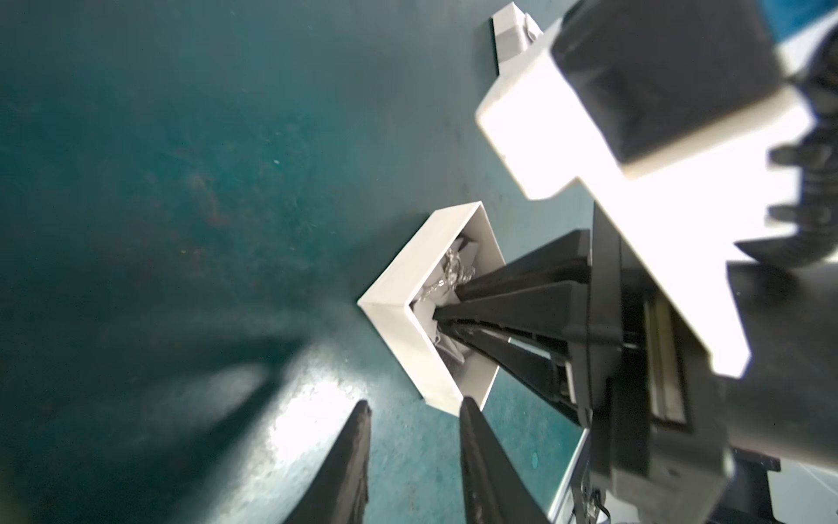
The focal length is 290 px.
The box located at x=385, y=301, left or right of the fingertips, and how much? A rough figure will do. Left: 12 mm
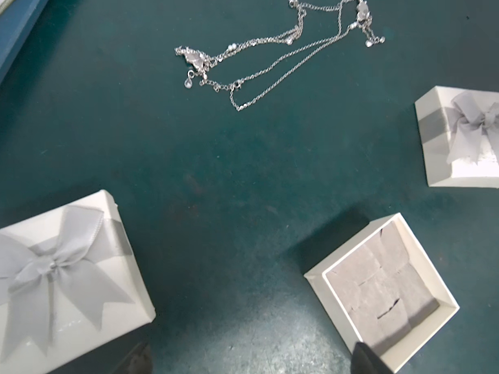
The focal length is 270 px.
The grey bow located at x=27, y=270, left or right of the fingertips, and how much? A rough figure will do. Left: 108 mm
